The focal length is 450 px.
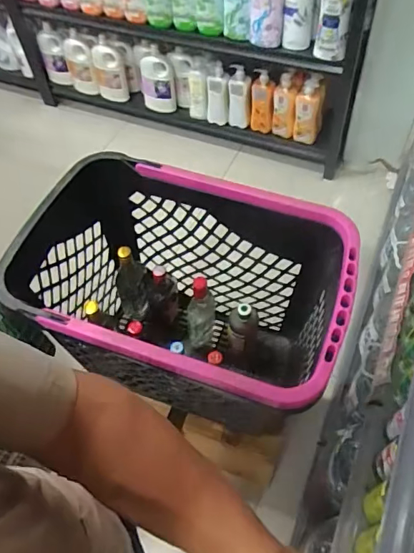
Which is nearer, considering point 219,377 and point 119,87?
point 219,377

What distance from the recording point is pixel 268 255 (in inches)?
36.99

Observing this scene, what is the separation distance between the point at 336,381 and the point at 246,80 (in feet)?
3.863

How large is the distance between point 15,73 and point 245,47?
1.271m

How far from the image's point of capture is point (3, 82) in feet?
7.564

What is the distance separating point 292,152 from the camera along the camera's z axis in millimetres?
1929

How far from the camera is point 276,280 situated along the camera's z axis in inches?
39.17

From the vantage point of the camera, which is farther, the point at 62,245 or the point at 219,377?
the point at 62,245

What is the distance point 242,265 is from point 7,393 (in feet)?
2.401

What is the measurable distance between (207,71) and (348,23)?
2.298 ft

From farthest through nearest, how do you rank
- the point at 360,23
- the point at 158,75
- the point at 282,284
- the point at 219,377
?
1. the point at 158,75
2. the point at 360,23
3. the point at 282,284
4. the point at 219,377

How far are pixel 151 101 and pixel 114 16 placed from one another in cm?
37.8

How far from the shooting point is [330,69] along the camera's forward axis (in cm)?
152.8

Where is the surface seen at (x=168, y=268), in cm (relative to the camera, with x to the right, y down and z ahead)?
(-9.2, -1.9, 108.3)

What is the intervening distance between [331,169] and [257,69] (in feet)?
1.777

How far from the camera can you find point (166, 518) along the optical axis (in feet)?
1.104

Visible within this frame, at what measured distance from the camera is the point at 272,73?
1669 millimetres

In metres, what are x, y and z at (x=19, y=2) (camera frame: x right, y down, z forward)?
(-0.791, -1.157, 1.892)

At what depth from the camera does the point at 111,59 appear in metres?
1.940

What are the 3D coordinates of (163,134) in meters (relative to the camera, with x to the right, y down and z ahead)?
(-0.211, -0.690, 2.172)

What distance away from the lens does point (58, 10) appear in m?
1.832

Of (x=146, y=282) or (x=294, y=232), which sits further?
(x=146, y=282)

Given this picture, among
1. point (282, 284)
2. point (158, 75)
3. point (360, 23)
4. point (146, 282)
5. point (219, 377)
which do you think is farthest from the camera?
point (158, 75)
